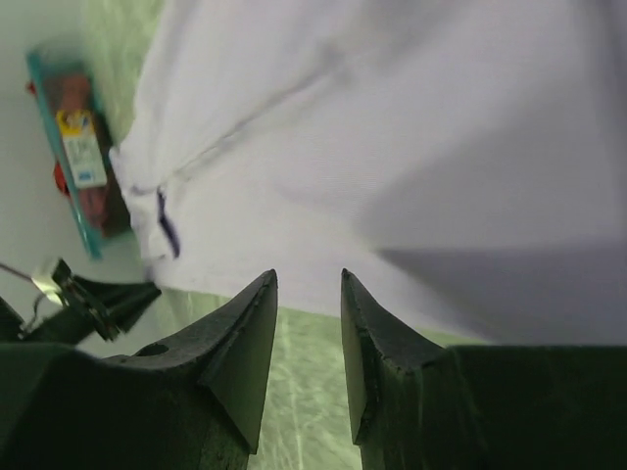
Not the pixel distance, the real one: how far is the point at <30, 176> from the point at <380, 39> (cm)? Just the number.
89.9

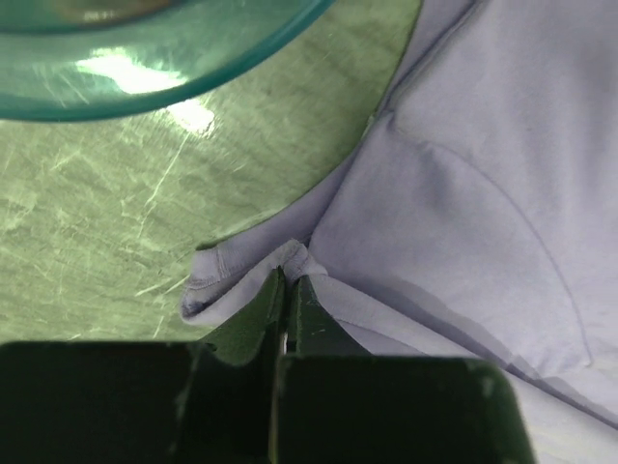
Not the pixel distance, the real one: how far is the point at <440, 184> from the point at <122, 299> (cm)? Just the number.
17.6

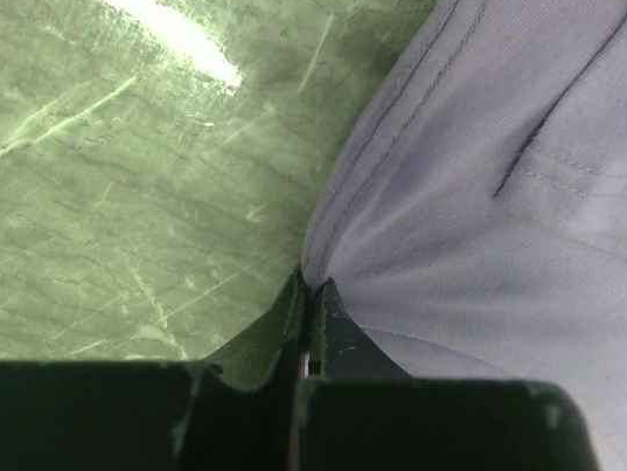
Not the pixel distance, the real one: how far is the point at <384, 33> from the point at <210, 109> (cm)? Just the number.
4.9

